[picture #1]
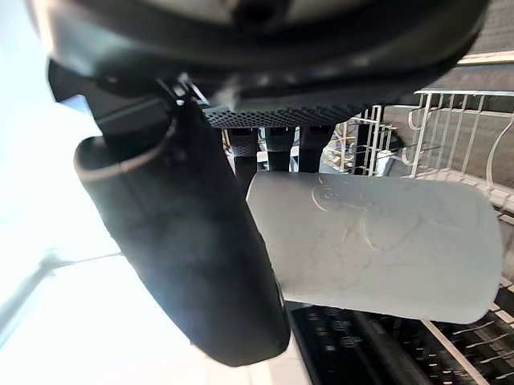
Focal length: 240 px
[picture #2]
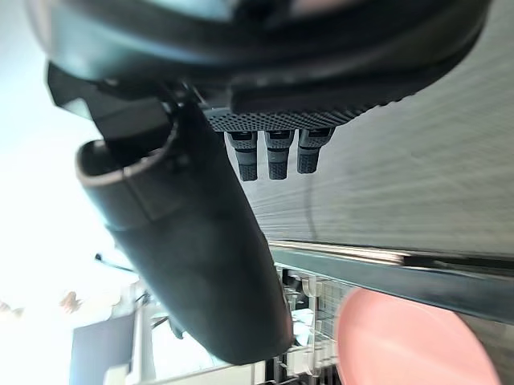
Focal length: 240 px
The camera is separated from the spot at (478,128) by 13.6 centimeters.
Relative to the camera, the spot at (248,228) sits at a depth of 6.8 centimeters.
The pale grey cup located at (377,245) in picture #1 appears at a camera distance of 8.9 centimeters.
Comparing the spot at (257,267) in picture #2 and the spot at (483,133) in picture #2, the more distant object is the spot at (483,133) in picture #2.
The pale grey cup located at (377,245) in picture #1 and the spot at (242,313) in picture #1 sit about 5.6 centimeters from each other.
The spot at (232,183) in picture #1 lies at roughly 5.8 centimeters from the camera.
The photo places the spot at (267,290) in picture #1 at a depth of 6.7 centimeters.
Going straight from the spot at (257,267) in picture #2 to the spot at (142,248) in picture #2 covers 3.1 centimeters.
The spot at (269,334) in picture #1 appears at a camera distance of 7.0 centimeters.
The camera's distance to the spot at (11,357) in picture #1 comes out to 90.1 centimeters.
